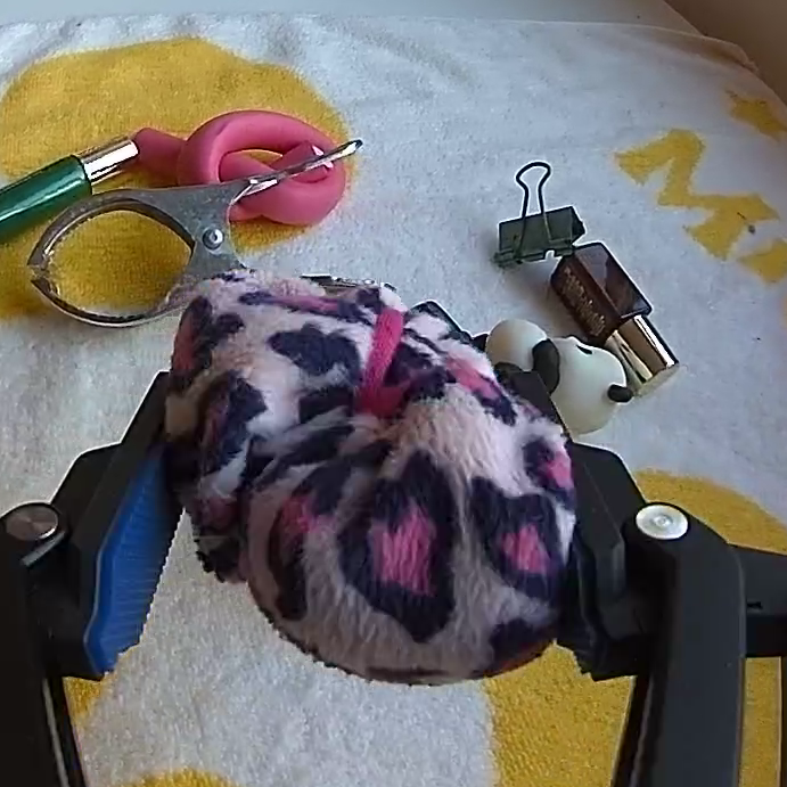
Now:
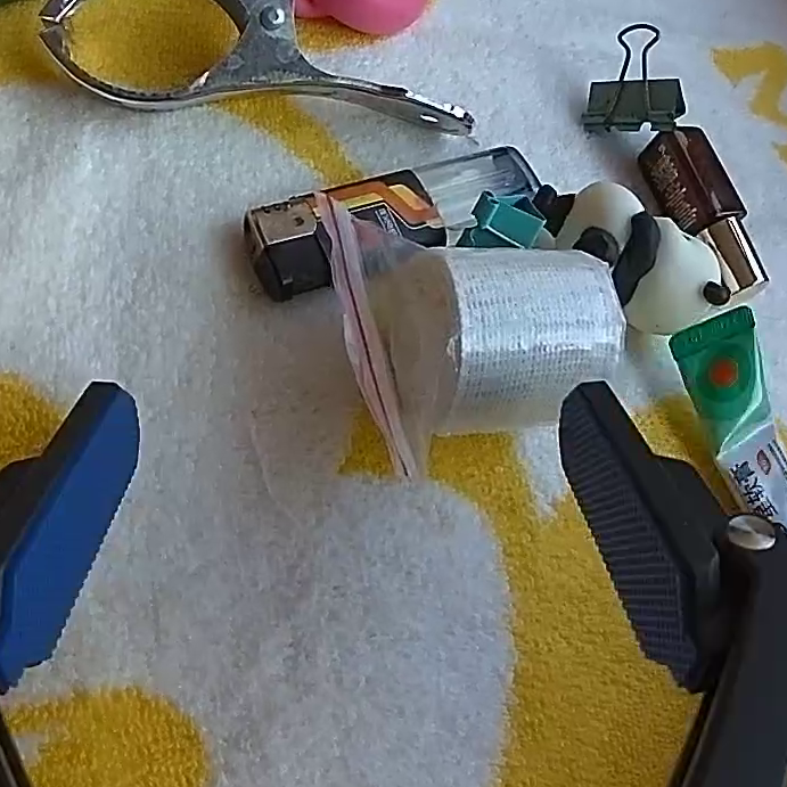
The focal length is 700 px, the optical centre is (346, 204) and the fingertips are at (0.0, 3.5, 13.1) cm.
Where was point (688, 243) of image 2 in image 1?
[589, 356]
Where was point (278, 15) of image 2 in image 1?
[217, 235]
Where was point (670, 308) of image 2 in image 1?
[580, 415]
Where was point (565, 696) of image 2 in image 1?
[543, 735]
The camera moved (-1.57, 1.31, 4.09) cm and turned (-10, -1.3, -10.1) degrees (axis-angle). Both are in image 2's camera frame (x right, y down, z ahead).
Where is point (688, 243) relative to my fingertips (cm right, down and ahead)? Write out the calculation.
In image 1: (589, 356)
Lens distortion: too large to triangulate
Depth by eye ≈ 16.2 cm
Right of the camera ≈ 8.6 cm
Down from the camera ≈ 1.0 cm
Offset = (right, down, depth) - fingertips = (8.6, 1.0, 16.2) - (0.0, 3.5, 13.1) = (8.6, -2.5, 3.1) cm
Is that point where the fingertips would close? no
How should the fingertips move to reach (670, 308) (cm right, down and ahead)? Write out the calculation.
In image 1: (580, 415)
Lens distortion: too large to triangulate
Depth by eye ≈ 16.2 cm
Right of the camera ≈ 8.2 cm
Down from the camera ≈ 2.6 cm
Offset = (right, down, depth) - fingertips = (8.2, 2.6, 16.2) - (0.0, 3.5, 13.1) = (8.2, -0.9, 3.1) cm
Is that point where the fingertips would close? no
